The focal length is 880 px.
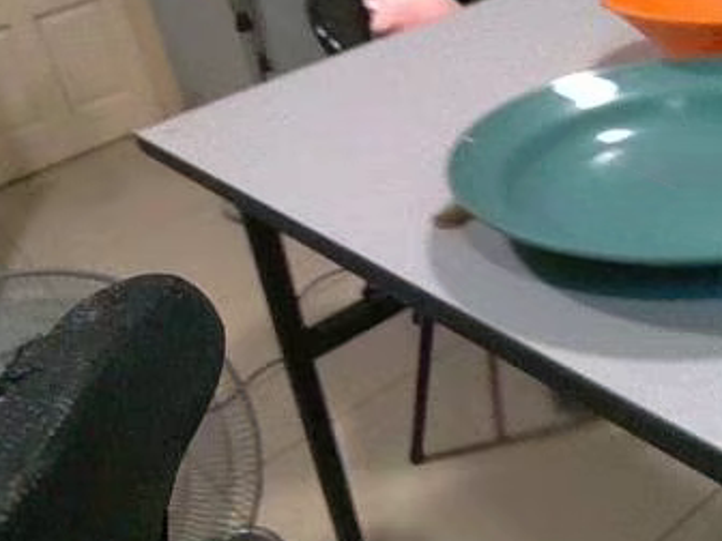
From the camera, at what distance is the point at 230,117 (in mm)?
731

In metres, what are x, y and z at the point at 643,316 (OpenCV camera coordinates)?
(0.118, 0.020, 0.358)

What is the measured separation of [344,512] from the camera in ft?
2.906

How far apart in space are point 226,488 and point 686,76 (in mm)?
688

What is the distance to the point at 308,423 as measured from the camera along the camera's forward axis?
824 mm

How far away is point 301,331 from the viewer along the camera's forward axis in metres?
0.786

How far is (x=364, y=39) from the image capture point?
1.035m

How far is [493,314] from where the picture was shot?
38.5cm

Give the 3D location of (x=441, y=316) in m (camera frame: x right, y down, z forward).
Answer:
(0.038, 0.022, 0.410)

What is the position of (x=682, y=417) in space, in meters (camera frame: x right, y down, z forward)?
(0.113, 0.052, 0.303)

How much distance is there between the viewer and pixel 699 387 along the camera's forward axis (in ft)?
1.029

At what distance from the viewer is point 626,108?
1.612 feet

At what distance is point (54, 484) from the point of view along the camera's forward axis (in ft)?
0.217

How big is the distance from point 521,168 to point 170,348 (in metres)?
0.399
